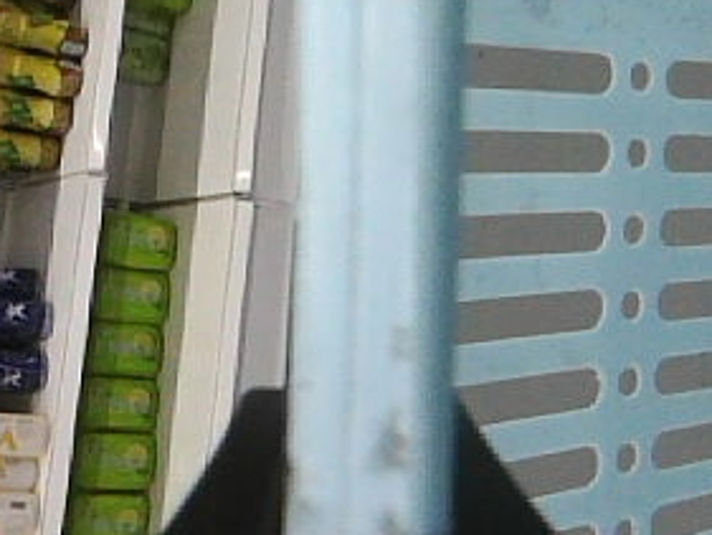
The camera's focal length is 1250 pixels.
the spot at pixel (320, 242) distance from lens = 8.7 centimeters
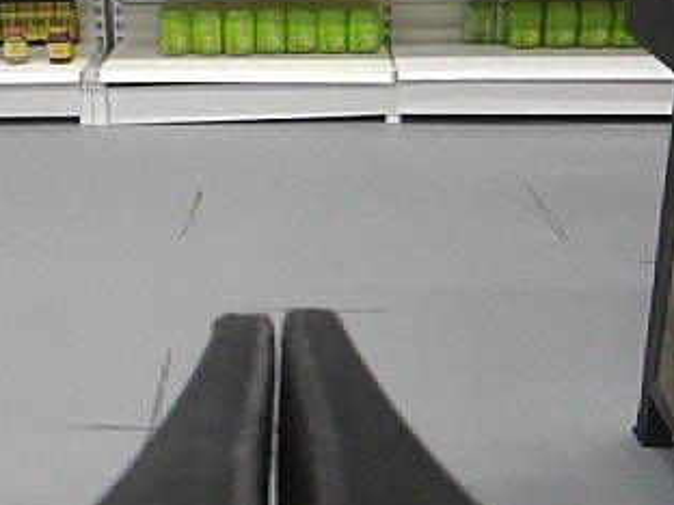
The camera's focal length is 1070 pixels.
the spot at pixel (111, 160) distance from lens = 279.9 centimeters
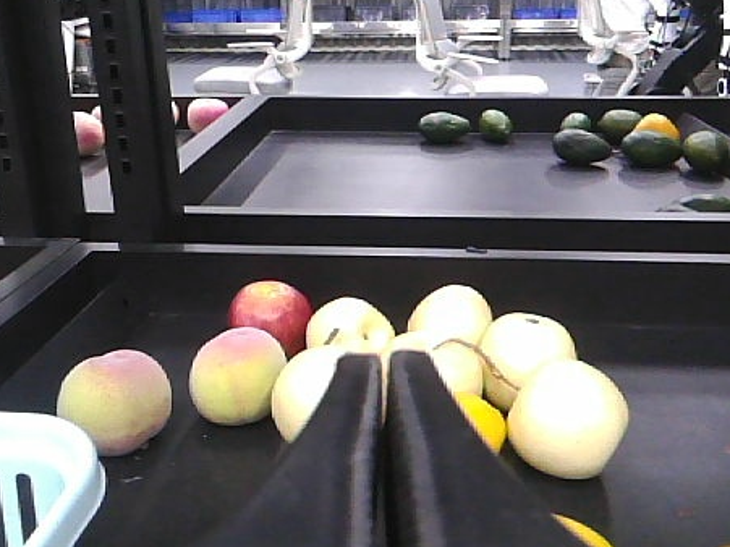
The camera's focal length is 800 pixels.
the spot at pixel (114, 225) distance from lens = 91.8 centimeters
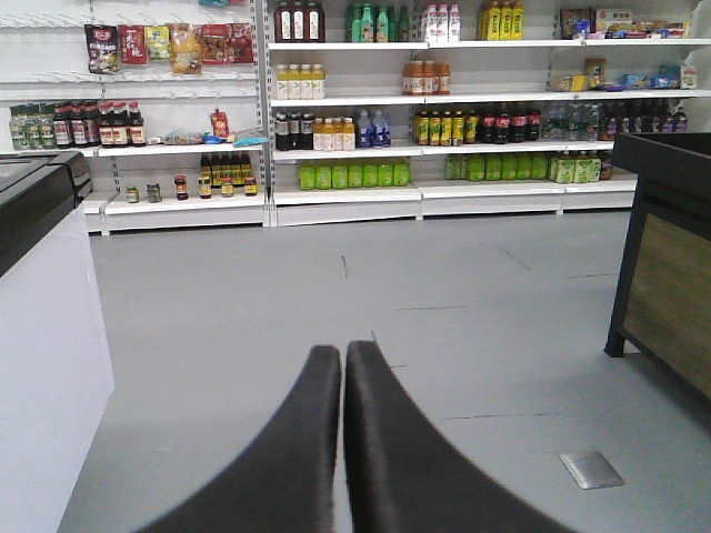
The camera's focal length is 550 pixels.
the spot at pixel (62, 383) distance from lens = 86.9 centimeters
